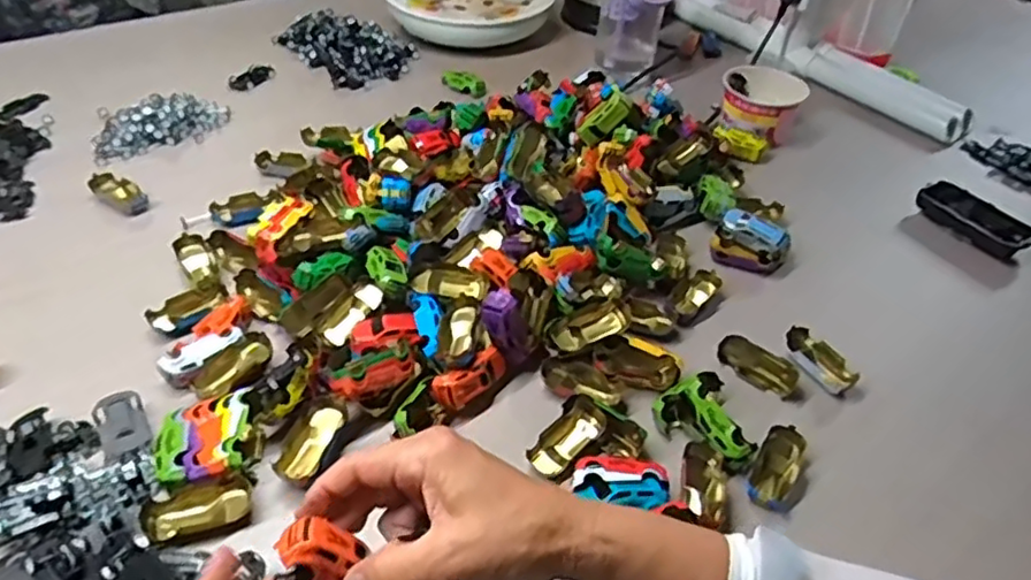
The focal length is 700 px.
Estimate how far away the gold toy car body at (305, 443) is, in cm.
48.8
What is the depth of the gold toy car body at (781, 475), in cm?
49.3
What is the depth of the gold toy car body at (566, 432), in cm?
50.3
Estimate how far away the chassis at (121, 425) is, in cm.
49.2
